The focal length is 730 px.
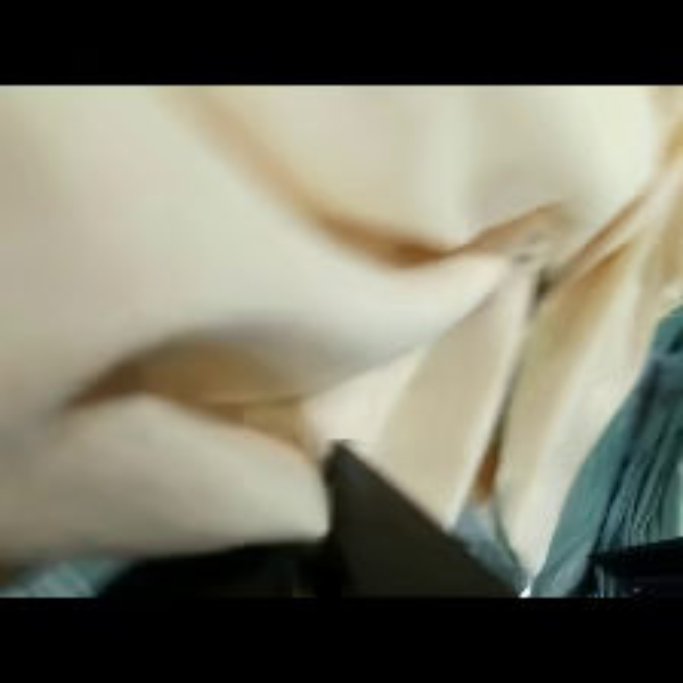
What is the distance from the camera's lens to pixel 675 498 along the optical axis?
2.082 feet

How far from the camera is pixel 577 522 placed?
59.5cm

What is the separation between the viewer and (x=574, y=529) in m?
0.592

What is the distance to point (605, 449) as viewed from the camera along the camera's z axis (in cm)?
58.5

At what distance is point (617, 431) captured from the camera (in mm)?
591

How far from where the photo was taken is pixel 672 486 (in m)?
0.633

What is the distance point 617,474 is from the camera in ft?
2.083

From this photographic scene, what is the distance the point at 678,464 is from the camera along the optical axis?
625mm

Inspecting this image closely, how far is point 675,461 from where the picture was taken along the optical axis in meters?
0.625
